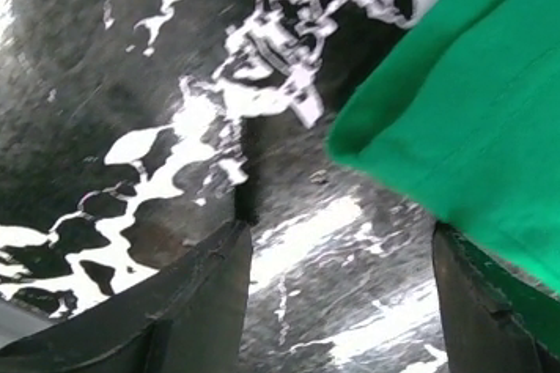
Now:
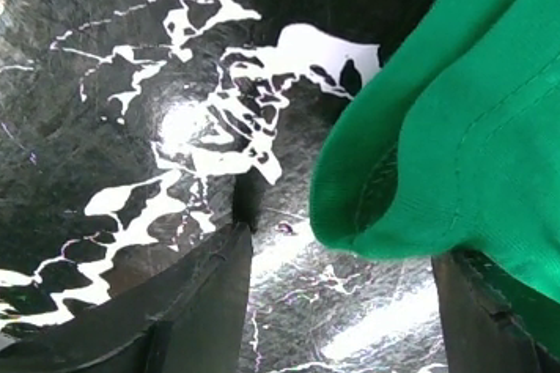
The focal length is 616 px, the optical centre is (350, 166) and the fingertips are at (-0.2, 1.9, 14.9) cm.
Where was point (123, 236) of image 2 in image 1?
[145, 189]
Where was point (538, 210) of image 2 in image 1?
out of view
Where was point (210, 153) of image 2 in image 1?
[243, 90]
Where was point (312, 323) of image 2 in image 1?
[343, 289]
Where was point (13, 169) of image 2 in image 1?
[30, 109]
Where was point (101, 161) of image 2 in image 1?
[125, 100]
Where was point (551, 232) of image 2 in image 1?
out of view
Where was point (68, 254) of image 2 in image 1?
[86, 208]
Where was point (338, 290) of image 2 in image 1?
[374, 251]
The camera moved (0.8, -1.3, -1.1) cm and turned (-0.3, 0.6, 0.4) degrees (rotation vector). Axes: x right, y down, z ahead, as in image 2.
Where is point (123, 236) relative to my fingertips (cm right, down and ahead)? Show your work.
Match in image 1: (145, 189)
Lens distortion: small
Corrected for the turn = (145, 189) rotated by (0.3, -0.6, -0.4) degrees = (138, 187)
Disparity in y = 187 − 236 = -49 px
Pixels from centre = 187 − 166 = 21 px
Depth = (focal length × move down − pixels from centre × move ahead) / disparity = (616 × (-1.3) − 21 × (-1.1)) / (-49) = (-800.8 − (-23.1)) / (-49) = -777.7 / (-49) = 15.9 cm
Right of the camera = (x − centre x) × depth / focal length = (123 − 350) × 15.9 / 616 = -5.9 cm
Down from the camera = (y − centre y) × depth / focal length = (236 − 166) × 15.9 / 616 = 1.8 cm
Offset = (right, down, depth) − fingertips = (-5.9, 1.8, 15.9) − (-0.2, 1.9, 14.9) = (-5.7, -0.1, 1.0) cm
Between the fingers? no
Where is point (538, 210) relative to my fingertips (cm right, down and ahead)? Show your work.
Match in image 1: out of view, so can't triangulate
Estimated depth ≈ 14.1 cm
Right of the camera = (x − centre x) × depth / focal length = (538 − 350) × 14.1 / 616 = 4.3 cm
Down from the camera = (y − centre y) × depth / focal length = (210 − 166) × 14.1 / 616 = 1.0 cm
Offset = (right, down, depth) − fingertips = (4.3, 1.0, 14.1) − (-0.2, 1.9, 14.9) = (4.5, -0.9, -0.8) cm
Between the fingers? maybe
